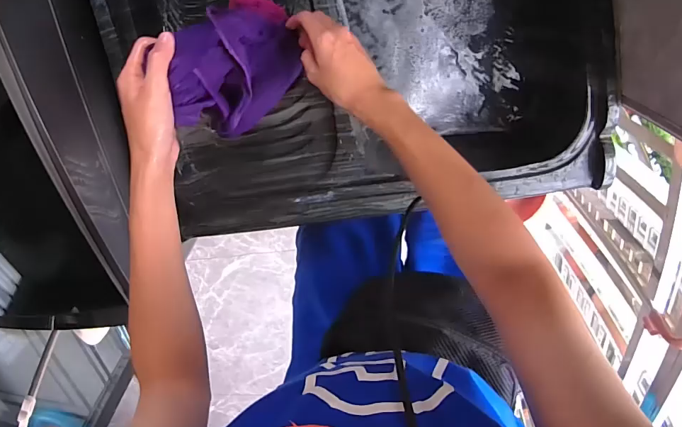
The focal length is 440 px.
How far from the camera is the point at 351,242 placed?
0.704 m

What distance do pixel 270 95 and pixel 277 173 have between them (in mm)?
107

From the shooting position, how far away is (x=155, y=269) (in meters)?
0.372

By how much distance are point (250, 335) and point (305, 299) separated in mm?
1247

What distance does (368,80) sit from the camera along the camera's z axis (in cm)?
44.8

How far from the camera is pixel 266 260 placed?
5.150ft

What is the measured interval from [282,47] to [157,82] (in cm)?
20.2

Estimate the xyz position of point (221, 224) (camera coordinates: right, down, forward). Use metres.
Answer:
(-0.168, 0.015, 0.603)

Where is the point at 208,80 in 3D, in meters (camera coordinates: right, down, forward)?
(-0.125, -0.129, 0.393)

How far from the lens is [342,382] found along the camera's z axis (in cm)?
31.6

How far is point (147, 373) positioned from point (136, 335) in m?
0.040

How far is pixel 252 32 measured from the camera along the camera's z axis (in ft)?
1.432

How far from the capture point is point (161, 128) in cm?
35.8

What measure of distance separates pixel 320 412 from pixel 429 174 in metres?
0.236

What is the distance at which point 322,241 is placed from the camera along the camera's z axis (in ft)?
2.429

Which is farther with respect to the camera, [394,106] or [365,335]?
[365,335]

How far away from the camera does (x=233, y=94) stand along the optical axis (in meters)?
0.457

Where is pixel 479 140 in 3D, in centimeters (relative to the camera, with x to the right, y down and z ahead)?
(23.2, -11.8, 69.5)

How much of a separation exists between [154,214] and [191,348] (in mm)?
143
